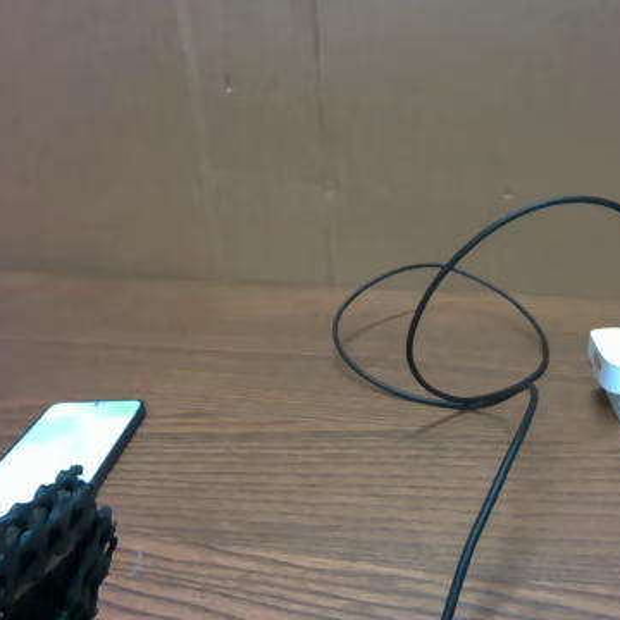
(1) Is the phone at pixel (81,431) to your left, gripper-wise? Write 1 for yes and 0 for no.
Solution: 1
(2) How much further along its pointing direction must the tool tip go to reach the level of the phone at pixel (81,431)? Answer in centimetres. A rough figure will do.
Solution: 25 centimeters
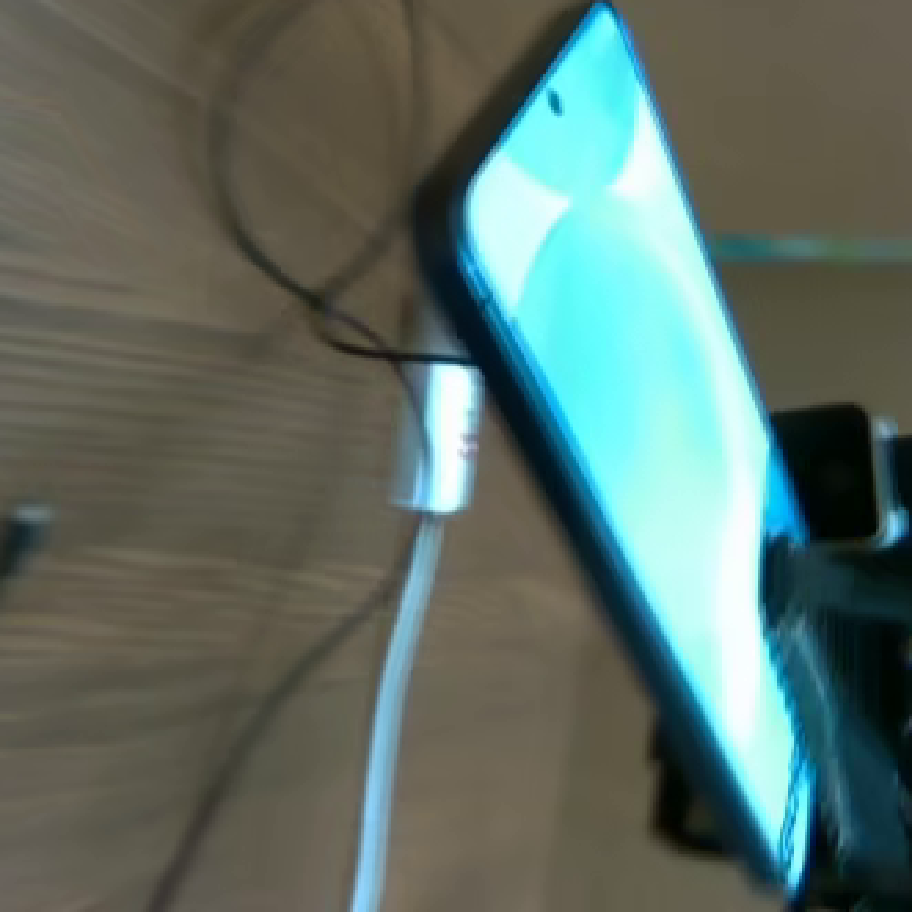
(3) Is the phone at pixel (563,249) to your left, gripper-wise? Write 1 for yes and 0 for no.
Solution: 0
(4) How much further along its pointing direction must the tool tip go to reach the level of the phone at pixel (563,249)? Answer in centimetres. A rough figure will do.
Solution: 4 centimeters
